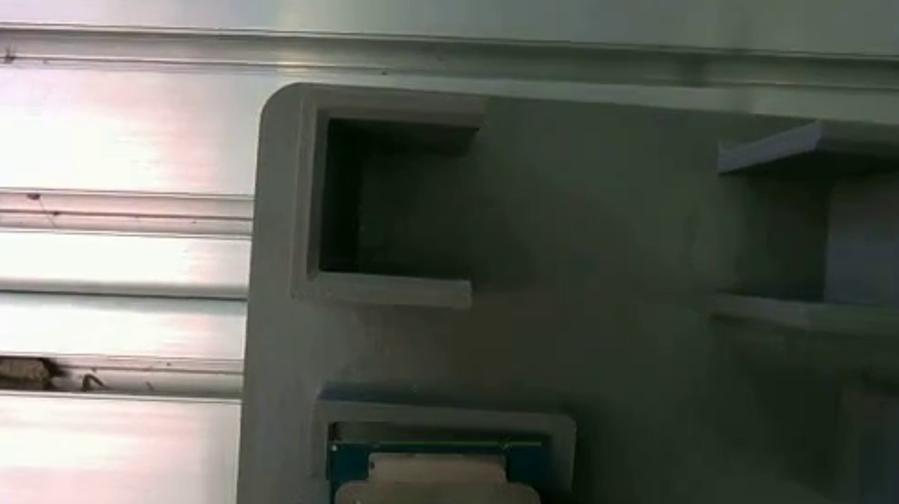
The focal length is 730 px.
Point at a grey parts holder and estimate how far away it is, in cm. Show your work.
Pixel: (894, 195)
Opposite edges: (844, 331), (854, 126)
Size in pixels = √((854 - 844)² + (331 - 126)²) = 205 px
Actual size ≈ 3.8 cm
Depth = focal length · actual size / size in pixels = 730 · 3.8 / 205 = 13.5 cm
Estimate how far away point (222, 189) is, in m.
0.17
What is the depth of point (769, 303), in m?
0.15
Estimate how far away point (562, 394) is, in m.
0.17
